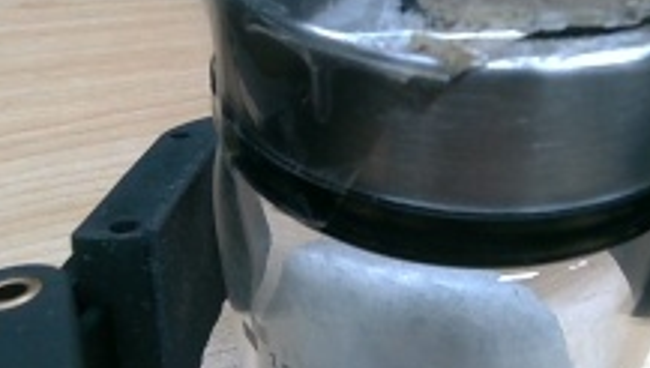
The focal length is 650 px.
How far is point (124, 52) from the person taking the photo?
0.802 feet

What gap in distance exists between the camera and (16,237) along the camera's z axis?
171mm

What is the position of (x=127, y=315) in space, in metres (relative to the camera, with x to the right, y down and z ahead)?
(-0.022, 0.015, 0.076)

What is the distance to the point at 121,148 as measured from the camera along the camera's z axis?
200 mm

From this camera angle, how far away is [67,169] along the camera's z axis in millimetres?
193

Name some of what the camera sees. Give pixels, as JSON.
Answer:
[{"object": "lid", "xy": [474, 64]}]

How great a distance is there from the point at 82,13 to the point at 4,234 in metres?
0.129

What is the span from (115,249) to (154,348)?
1.3 cm

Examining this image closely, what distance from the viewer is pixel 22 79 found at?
0.229m

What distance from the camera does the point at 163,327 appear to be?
7.7cm

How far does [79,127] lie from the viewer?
0.682 ft

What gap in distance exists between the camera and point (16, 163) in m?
0.194

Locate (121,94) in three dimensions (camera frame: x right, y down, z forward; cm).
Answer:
(-6.8, -3.1, 22.3)
